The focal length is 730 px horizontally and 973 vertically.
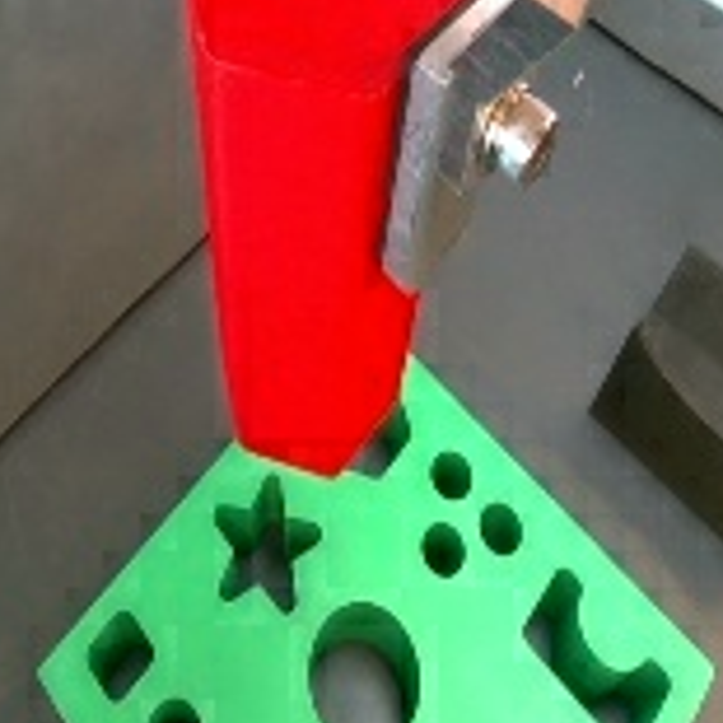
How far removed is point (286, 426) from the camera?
0.573 ft

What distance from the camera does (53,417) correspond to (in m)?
0.444

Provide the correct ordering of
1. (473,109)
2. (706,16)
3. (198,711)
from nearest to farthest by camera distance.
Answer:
(473,109) → (198,711) → (706,16)

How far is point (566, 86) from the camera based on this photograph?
0.601m

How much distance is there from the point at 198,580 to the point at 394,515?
0.339 ft

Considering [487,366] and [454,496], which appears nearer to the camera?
[454,496]

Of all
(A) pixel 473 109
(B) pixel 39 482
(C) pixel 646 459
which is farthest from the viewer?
(C) pixel 646 459

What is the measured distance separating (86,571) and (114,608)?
0.215 feet

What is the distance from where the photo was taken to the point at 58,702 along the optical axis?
1.096 feet

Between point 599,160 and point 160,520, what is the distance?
1.242 feet

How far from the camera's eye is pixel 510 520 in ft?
1.317

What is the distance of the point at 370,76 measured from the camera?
0.360ft

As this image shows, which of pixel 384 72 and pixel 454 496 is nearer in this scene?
pixel 384 72

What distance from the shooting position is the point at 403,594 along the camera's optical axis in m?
0.372

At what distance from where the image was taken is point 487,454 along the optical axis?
0.407 meters

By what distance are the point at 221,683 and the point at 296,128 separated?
0.911 feet

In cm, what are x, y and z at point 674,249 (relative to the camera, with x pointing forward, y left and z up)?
(54.2, -22.0, 6.1)

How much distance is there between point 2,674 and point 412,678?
219 millimetres

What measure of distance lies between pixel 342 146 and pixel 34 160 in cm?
37.2

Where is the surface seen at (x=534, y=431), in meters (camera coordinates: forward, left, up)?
(0.472, -0.106, -0.032)

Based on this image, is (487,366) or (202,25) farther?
(487,366)

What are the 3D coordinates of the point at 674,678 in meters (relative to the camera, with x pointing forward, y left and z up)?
(0.370, -0.146, -0.111)

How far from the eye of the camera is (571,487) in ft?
1.505
